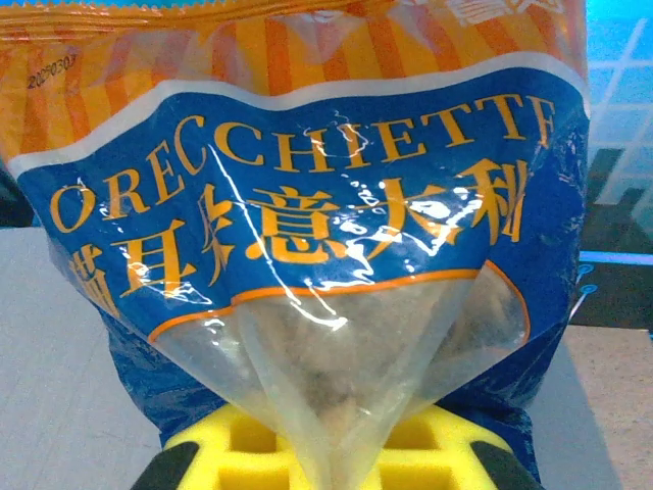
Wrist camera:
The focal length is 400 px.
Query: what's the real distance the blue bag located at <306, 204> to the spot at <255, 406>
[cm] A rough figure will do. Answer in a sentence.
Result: That's roughly 4 centimetres.
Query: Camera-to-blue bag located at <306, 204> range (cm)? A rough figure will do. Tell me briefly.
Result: Estimated at 7 centimetres.
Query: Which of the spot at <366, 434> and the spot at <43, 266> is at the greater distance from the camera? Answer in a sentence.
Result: The farther one is the spot at <43, 266>.
